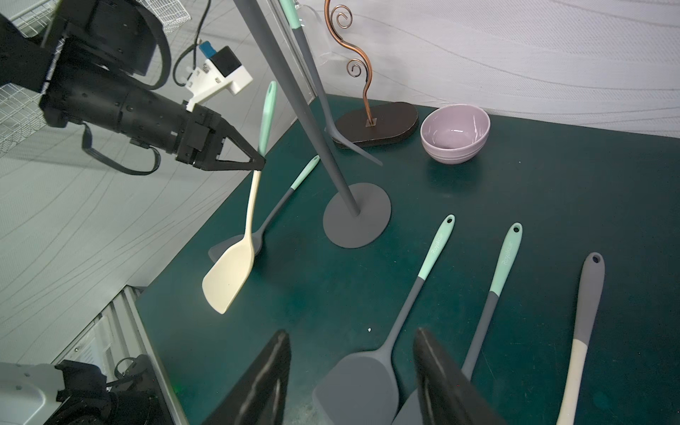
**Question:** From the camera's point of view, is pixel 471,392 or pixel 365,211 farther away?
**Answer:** From the camera's viewpoint, the farther of pixel 365,211 and pixel 471,392 is pixel 365,211.

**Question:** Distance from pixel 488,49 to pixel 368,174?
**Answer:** Taking depth into account, pixel 368,174 and pixel 488,49 are 316 millimetres apart.

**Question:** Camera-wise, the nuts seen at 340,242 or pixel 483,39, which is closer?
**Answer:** I can't spot any nuts.

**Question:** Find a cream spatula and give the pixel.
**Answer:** 230,272

